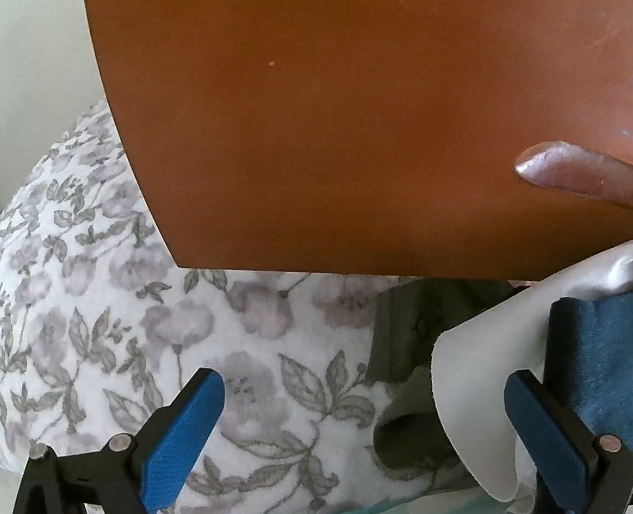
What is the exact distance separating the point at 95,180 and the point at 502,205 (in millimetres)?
485

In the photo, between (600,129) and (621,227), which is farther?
(621,227)

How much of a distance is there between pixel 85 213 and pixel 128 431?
28.1 centimetres

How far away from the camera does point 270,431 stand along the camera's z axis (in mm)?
214

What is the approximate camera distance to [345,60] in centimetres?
7.6

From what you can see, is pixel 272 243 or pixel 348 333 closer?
pixel 272 243

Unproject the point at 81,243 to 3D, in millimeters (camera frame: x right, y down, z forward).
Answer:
(-279, -20, 321)

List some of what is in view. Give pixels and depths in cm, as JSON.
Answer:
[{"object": "floral bedding", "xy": [92, 295], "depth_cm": 28.0}, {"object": "white cloth", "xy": [478, 365], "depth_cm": 11.9}]

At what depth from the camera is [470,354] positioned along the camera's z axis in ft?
0.406

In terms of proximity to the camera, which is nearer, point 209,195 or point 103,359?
point 209,195

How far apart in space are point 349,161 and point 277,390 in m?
0.188

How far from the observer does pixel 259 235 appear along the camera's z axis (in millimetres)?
133

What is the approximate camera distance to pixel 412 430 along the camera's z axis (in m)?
0.184

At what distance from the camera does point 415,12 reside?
0.208 feet

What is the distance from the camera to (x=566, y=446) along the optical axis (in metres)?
0.053

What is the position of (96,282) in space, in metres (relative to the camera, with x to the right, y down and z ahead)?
(-0.229, 0.022, 0.289)

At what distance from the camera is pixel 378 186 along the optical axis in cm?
11.0
